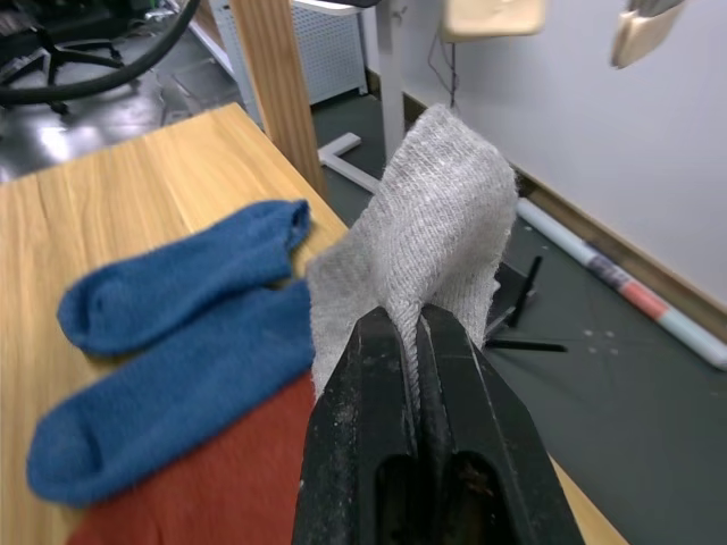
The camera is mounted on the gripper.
Along the viewing direction, how far away is the light grey sock? It may not be in the frame, in which case answer skip. Answer: The light grey sock sits about 95 mm away.
Give the depth of the point at (298, 244) relative to the camera. Answer: 321 mm or so.
